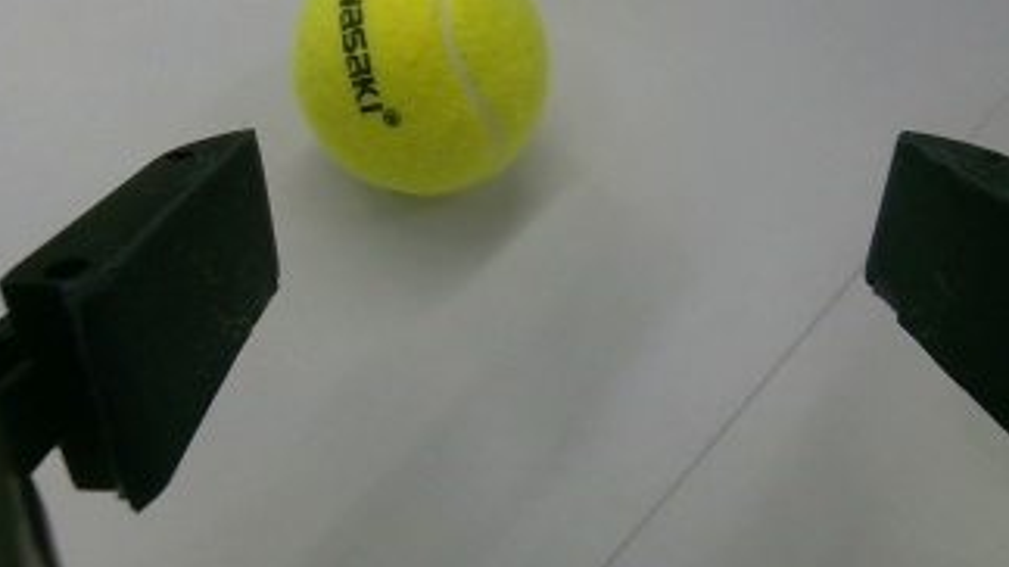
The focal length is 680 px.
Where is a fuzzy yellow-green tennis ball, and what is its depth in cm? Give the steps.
Location: (421, 45)
Opposite edges: (294, 65), (546, 65)
Span in pixels = 546 − 294 = 252 px
Actual span ≈ 5.9 cm
Depth = focal length × actual span ÷ span in pixels = 680 × 5.9 ÷ 252 = 15.9 cm
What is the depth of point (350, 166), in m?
0.167
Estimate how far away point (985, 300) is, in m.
0.077
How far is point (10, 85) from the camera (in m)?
0.211
